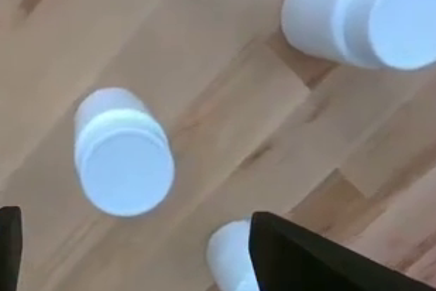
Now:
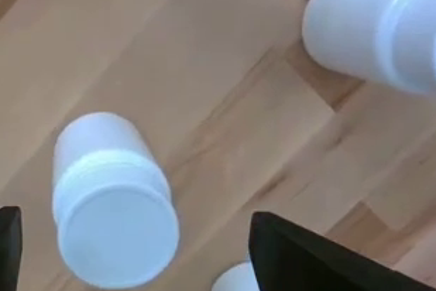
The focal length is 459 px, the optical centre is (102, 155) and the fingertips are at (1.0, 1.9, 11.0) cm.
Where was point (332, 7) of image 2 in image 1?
[301, 0]
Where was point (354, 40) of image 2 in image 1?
[318, 27]
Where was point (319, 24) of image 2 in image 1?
[292, 14]
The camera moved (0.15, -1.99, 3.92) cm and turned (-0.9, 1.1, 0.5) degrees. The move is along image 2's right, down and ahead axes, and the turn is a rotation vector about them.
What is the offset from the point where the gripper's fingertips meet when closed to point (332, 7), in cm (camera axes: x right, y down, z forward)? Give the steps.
Same point in image 1: (301, 0)
Lens distortion: small
With the camera's turn undone = (301, 0) rotated by (0.9, -1.1, -0.5) degrees = (290, -8)
Shift in x = 290 - 332 = -42 px
Pixels from centre = 290 - 102 = 188 px
Depth = (focal length · move right - pixels from centre · move ahead) / shift = (459 · 0.15 - 188 · 3.92) / (-42) = (68.85 - 736.96) / (-42) = -668.11 / (-42) = 15.9 cm
Right of the camera ≈ 8.1 cm
Down from the camera ≈ -5.2 cm
From the fingertips = (right, down, depth) - fingertips = (8.1, -5.2, 15.9) - (1.0, 1.9, 11.0) = (7.1, -7.1, 4.9) cm
Between the fingers? no
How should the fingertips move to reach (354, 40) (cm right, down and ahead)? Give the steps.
Same point in image 1: (318, 27)
Lens distortion: small
With the camera's turn undone = (318, 27) rotated by (0.9, -1.1, -0.5) degrees = (307, 19)
Shift in x = 307 - 354 = -47 px
Pixels from centre = 307 - 102 = 205 px
Depth = (focal length · move right - pixels from centre · move ahead) / shift = (459 · 0.15 - 205 · 3.92) / (-47) = (68.85 - 803.6) / (-47) = -734.75 / (-47) = 15.6 cm
Right of the camera ≈ 8.7 cm
Down from the camera ≈ -4.0 cm
From the fingertips = (right, down, depth) - fingertips = (8.7, -4.0, 15.6) - (1.0, 1.9, 11.0) = (7.7, -5.9, 4.6) cm
Between the fingers? no
